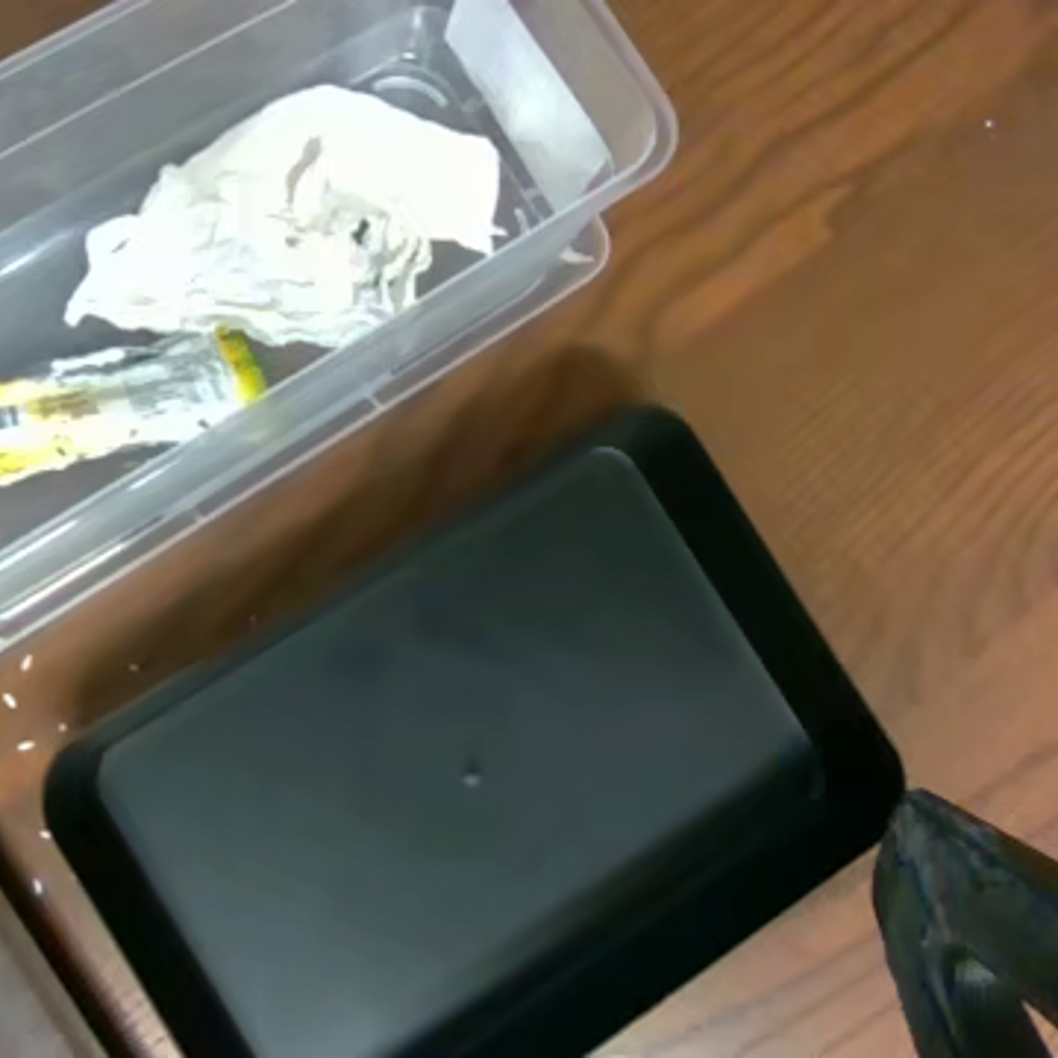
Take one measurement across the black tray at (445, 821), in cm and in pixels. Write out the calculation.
Actual span ≈ 28.1 cm
Opposite edges: (153, 1000), (801, 612)
Span in pixels = sqrt((801 - 153)^2 + (1000 - 612)^2) = 755 px
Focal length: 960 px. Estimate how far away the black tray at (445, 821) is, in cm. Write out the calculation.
Distance from the camera = focal length * actual span / span in pixels = 960 * 28.1 / 755 = 35.7 cm
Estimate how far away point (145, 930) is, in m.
0.354
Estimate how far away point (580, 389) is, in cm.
39.8
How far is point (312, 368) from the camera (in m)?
0.293
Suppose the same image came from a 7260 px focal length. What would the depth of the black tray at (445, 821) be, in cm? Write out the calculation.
Distance from the camera = focal length * actual span / span in pixels = 7260 * 28.1 / 755 = 270.2 cm
